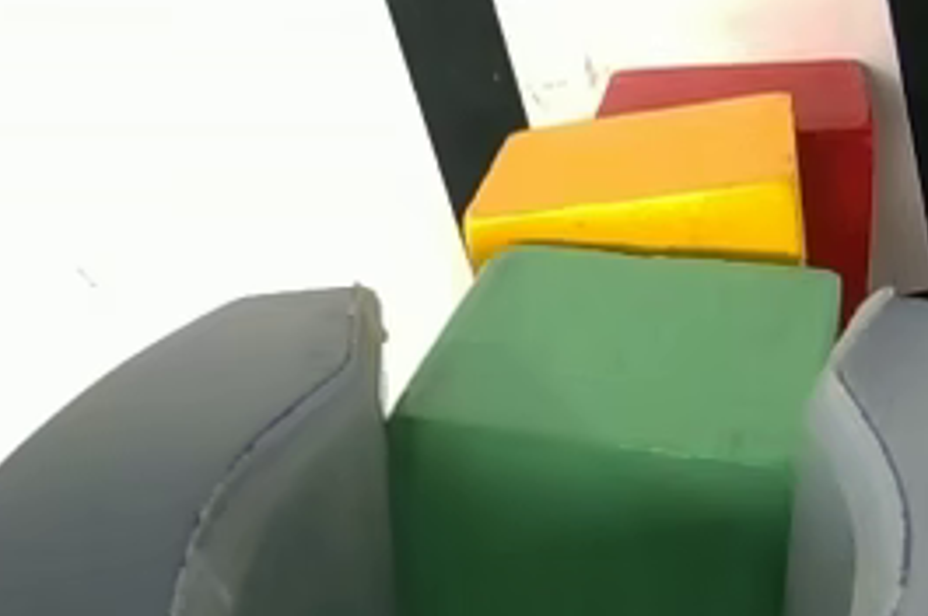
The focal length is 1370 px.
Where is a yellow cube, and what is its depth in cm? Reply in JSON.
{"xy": [688, 180], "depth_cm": 16.4}
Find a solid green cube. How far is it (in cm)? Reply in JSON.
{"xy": [656, 551], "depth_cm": 11.5}
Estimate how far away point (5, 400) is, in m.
0.295
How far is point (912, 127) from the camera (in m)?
0.225
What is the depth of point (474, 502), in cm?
11.8
